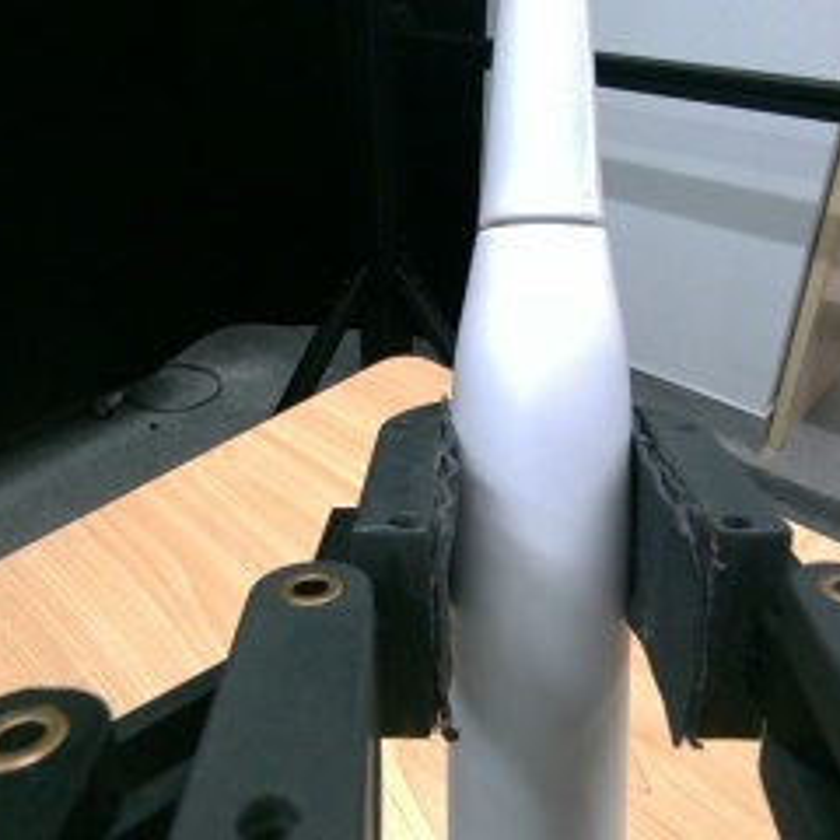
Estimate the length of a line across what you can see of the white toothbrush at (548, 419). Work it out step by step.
Physical size ~ 2.2 cm
Opposite edges: (452, 419), (627, 420)
Size in the image = sqrt((627 - 452)**2 + (420 - 419)**2) = 175 px
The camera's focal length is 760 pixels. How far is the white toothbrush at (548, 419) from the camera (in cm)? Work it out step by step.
Depth = focal length * physical size / size in the image = 760 * 2.2 / 175 = 9.6 cm
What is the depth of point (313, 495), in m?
0.429
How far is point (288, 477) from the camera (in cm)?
44.4
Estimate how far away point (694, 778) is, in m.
0.290
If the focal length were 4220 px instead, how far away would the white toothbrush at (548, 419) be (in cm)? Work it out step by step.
Depth = focal length * physical size / size in the image = 4220 * 2.2 / 175 = 53.1 cm
